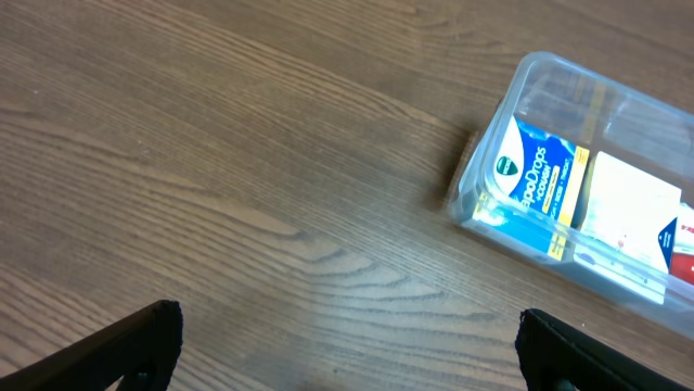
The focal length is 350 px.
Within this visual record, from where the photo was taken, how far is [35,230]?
28.8 centimetres

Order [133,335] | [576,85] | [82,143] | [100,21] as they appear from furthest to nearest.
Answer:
[100,21], [82,143], [576,85], [133,335]

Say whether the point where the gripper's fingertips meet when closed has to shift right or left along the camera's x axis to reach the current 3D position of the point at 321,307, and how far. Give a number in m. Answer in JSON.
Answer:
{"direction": "left", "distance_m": 0.021}

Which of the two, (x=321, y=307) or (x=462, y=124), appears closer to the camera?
(x=321, y=307)

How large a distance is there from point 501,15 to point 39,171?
0.49 meters

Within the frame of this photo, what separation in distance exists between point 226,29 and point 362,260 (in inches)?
10.76

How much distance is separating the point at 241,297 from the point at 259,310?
0.061 feet

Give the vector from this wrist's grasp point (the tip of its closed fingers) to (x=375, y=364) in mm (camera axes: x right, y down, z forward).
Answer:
(23, 102, 188)

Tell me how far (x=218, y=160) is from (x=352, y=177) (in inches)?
4.88

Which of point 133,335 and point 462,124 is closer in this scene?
point 133,335

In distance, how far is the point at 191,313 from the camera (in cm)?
28.1

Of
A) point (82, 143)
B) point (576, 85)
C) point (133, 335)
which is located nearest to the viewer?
point (133, 335)

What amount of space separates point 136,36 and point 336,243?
29.0 cm

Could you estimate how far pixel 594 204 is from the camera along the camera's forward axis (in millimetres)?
295

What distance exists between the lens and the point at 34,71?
33.0 cm

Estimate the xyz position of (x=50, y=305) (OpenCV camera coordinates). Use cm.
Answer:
(-23.3, 8.6, 27.3)

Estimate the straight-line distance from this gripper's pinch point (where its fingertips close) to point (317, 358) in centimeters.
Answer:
21.0

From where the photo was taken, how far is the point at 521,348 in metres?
0.10

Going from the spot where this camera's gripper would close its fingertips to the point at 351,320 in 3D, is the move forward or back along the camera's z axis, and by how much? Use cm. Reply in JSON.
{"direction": "forward", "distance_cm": 19.6}

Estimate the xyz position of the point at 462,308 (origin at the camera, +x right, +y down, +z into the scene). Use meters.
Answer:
(0.099, 0.097, 0.302)

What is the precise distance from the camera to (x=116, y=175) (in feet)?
1.01

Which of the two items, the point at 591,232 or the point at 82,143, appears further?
the point at 82,143

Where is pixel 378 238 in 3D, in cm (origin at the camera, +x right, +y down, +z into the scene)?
(2.8, 3.7, 31.4)

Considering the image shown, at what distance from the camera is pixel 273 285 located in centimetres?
29.4

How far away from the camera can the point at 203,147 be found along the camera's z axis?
32.3 centimetres

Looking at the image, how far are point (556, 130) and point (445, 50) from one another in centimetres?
14.2

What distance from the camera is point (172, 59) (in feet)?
1.14
